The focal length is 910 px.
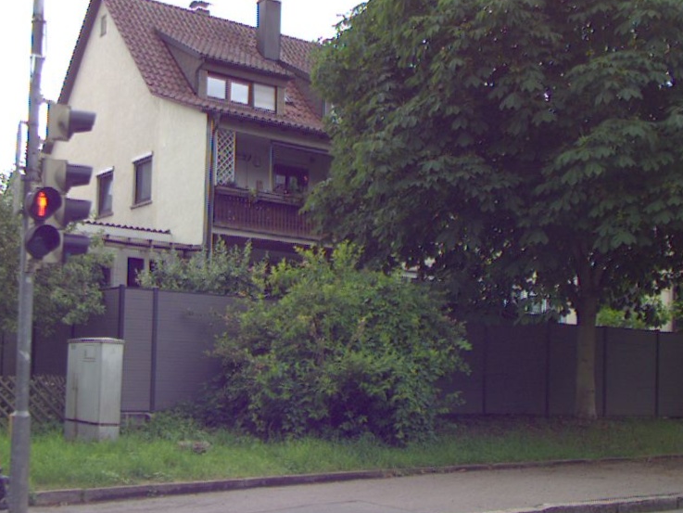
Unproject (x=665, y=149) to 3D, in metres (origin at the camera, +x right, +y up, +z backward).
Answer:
(4.41, 1.38, -13.99)

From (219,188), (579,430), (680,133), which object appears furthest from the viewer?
(219,188)

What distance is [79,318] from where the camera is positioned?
13545 millimetres

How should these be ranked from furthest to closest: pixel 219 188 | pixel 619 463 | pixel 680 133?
pixel 219 188 > pixel 680 133 > pixel 619 463

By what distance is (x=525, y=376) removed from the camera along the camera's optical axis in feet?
63.6

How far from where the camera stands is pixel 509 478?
11.0 m

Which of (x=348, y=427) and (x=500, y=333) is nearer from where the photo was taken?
(x=348, y=427)

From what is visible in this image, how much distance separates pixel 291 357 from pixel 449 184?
413cm

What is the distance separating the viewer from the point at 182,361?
558 inches

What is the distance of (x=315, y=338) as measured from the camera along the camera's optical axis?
1288 cm

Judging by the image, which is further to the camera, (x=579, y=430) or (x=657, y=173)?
(x=579, y=430)

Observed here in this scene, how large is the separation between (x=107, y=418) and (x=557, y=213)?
7498 millimetres

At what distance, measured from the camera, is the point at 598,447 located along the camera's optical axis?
1458cm

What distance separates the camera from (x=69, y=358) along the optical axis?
40.1ft

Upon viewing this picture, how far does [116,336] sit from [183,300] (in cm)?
249

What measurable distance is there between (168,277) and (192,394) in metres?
2.84

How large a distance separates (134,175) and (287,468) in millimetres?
16429

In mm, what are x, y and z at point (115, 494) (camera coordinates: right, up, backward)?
(-2331, -2370, -9092)

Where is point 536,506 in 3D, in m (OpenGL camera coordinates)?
(1.94, -2.46, -9.66)

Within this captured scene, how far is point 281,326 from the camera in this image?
1381 cm

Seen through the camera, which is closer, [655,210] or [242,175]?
[655,210]

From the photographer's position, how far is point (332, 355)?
12658 millimetres

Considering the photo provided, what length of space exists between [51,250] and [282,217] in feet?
56.7
